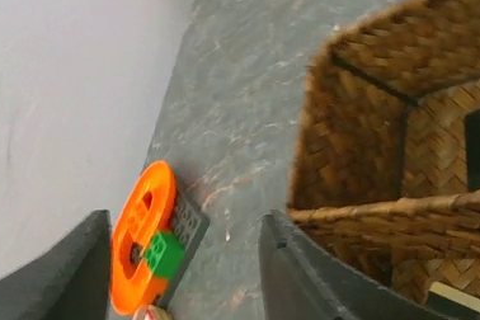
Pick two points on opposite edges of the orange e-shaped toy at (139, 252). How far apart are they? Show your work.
Actual size ≈ 15.1 cm
Endpoints: (134, 313), (148, 166)
Apparent size = √((148 − 134)² + (313 − 166)²) = 148 px
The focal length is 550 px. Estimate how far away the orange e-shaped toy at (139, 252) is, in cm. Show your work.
Depth = focal length × actual size / apparent size = 550 × 15.1 / 148 = 56.1 cm
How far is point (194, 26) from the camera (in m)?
0.677
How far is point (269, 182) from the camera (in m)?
0.427
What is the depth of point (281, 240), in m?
0.118
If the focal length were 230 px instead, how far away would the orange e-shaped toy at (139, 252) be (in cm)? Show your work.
Depth = focal length × actual size / apparent size = 230 × 15.1 / 148 = 23.5 cm
